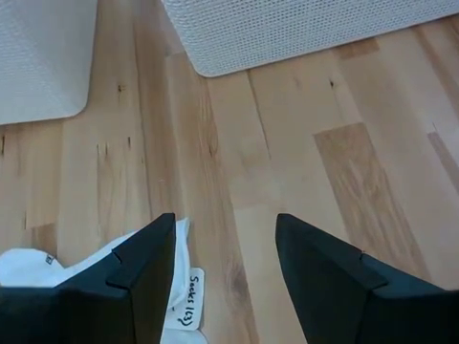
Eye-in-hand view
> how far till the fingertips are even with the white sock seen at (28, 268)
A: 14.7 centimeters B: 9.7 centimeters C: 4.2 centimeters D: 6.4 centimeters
A
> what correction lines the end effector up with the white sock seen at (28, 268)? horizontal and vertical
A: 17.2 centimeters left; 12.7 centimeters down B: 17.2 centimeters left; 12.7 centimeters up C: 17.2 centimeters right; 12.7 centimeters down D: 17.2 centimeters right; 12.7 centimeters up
A
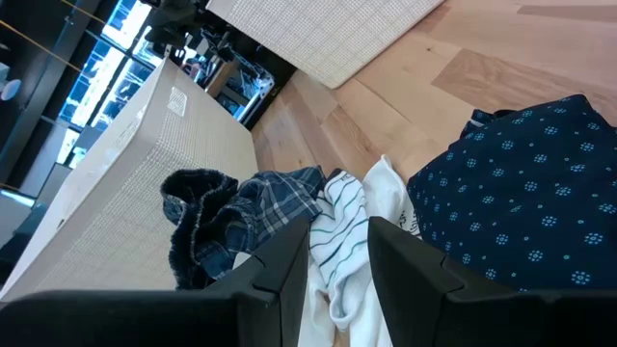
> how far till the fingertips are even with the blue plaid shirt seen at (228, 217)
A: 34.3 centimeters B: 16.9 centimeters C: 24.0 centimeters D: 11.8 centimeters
B
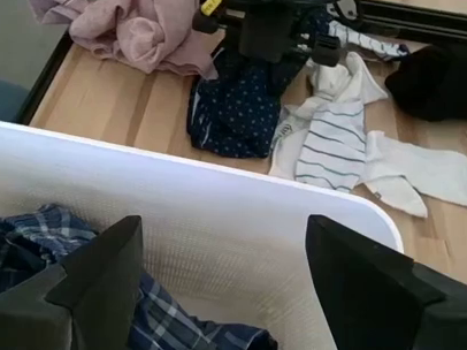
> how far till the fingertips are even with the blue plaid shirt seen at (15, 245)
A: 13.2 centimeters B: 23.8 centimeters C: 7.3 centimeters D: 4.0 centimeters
A
